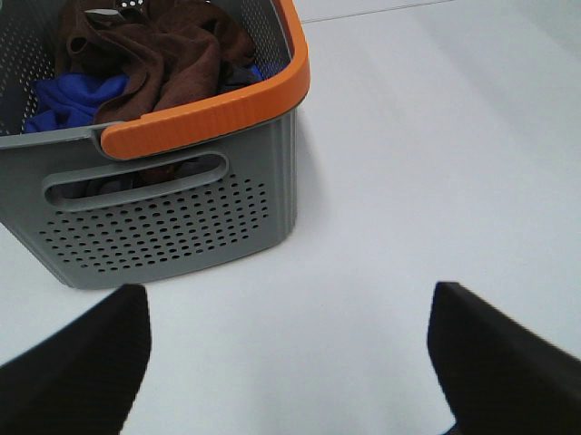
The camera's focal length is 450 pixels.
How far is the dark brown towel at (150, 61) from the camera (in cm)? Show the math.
Physical size ~ 22.2 cm
Endpoints: (55, 61), (251, 61)
Size in pixels = 251 - 55 = 196 px
Distance from the camera = focal length * physical size / size in pixels = 450 * 22.2 / 196 = 51.0 cm
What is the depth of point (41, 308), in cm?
40.1
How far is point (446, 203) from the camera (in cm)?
45.8
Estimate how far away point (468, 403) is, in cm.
10.0
